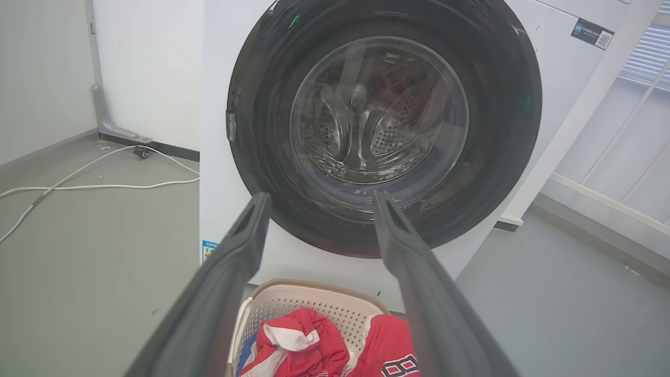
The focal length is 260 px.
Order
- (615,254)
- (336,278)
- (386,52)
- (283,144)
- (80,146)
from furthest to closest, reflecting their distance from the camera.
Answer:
(615,254), (80,146), (336,278), (283,144), (386,52)

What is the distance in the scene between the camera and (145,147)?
3.573 feet

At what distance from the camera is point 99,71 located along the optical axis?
0.97 m

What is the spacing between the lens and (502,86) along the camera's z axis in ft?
1.21

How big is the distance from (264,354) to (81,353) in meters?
0.36

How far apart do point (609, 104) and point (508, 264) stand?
47.52 inches

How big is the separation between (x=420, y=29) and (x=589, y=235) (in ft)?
6.07

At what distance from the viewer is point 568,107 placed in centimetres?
40.7

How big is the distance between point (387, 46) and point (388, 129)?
0.491ft

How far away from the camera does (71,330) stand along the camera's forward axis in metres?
0.49

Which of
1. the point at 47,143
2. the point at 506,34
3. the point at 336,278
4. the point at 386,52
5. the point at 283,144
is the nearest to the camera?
the point at 506,34

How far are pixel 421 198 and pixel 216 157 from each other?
39.5 cm

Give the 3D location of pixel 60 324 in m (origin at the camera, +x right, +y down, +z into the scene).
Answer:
(-0.559, 0.292, 0.490)

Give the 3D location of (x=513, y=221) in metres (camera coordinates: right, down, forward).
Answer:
(0.901, 0.196, 1.267)

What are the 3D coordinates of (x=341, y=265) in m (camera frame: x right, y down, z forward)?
(0.019, 0.193, 0.597)

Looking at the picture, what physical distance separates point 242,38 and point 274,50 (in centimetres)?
6.5

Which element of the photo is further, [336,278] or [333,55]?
[336,278]

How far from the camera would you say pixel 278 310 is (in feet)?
1.83

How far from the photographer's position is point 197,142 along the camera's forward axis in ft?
3.64

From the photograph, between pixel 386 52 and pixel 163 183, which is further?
pixel 163 183

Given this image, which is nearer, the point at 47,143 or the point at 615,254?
the point at 47,143

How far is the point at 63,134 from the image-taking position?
89.8 centimetres

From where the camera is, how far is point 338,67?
416 mm
